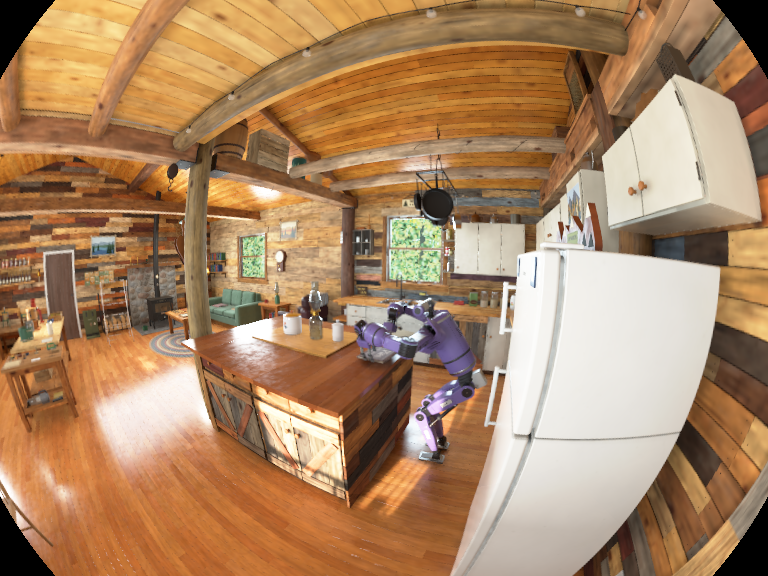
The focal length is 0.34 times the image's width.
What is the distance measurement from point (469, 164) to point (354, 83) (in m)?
1.875

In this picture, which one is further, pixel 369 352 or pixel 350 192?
pixel 350 192

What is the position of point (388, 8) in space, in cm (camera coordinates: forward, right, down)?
(67.9, 2.0, -121.5)

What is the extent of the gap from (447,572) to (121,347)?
6061mm

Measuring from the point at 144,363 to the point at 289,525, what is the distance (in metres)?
3.788

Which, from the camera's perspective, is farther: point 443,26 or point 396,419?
point 396,419

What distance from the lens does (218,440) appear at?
5.902 ft

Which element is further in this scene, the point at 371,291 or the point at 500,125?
the point at 371,291

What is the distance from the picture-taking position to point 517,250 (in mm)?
3321

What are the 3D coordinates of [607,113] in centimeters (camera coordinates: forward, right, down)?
(83.0, 121.3, -94.7)

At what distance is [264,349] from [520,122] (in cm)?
335.2

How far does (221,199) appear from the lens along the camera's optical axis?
16.818 feet

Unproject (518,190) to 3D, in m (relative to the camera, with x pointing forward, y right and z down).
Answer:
(3.479, 2.056, -1.491)

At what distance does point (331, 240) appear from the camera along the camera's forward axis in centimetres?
491.7

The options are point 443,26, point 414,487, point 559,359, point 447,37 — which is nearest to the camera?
point 559,359

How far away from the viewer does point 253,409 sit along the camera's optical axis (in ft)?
5.171

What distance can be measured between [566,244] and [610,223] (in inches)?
30.92

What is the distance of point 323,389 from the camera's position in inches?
51.34

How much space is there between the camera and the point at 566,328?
1.631 ft

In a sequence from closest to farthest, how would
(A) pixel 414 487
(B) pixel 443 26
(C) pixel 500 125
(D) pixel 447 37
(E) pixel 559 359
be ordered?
(E) pixel 559 359, (B) pixel 443 26, (D) pixel 447 37, (A) pixel 414 487, (C) pixel 500 125

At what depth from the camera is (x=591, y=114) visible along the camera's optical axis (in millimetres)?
1022

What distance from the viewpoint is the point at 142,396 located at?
2.084 m

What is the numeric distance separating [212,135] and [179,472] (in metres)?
2.793
